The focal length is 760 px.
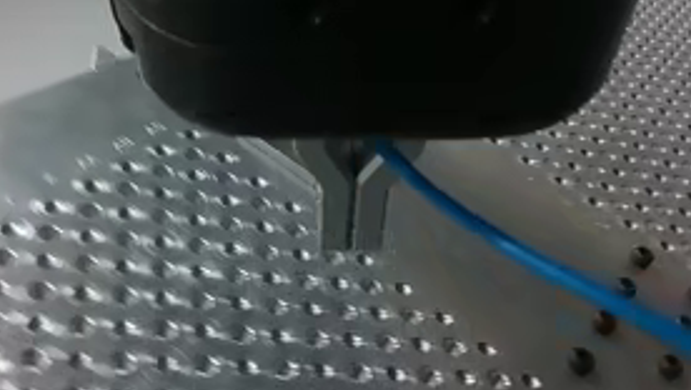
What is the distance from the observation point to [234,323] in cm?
27.7

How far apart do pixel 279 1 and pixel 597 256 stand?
0.329m

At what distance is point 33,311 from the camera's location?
25.4 cm

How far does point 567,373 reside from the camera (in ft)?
1.019

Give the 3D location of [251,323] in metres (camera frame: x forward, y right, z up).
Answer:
(0.279, -0.035, -0.048)

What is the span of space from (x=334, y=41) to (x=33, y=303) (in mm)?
214

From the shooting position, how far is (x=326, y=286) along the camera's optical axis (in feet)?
1.000

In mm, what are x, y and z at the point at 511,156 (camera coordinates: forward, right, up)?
(418, 90, 21)

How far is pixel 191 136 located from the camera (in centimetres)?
35.0

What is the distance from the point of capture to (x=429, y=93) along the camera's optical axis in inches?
3.34

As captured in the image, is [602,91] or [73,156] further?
[602,91]

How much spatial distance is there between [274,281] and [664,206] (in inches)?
9.37

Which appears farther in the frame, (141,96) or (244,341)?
(141,96)

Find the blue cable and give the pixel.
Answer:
(607,293)

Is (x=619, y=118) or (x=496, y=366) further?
(x=619, y=118)

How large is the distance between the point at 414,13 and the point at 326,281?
23.7cm

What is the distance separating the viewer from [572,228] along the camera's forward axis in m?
0.384

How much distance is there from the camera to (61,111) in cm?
33.4
